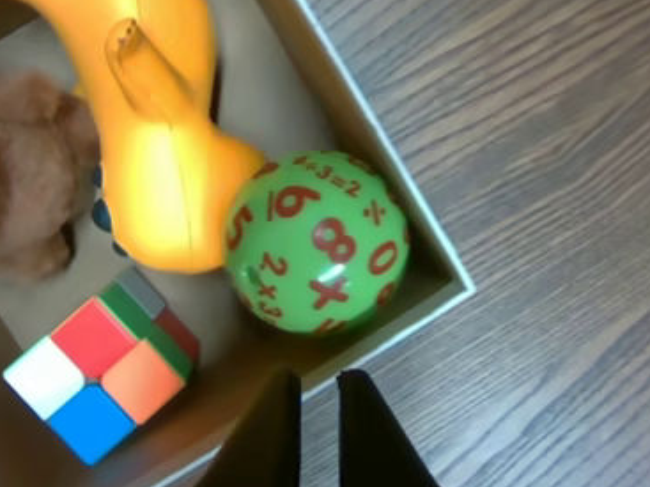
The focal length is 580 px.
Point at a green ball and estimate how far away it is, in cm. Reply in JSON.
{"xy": [317, 239], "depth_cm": 17.5}
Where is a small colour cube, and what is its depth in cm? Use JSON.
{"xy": [101, 372], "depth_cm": 22.2}
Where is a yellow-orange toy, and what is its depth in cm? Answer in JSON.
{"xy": [126, 9], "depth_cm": 20.3}
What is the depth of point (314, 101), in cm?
27.3
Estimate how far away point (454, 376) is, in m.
0.282
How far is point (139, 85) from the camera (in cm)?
20.0
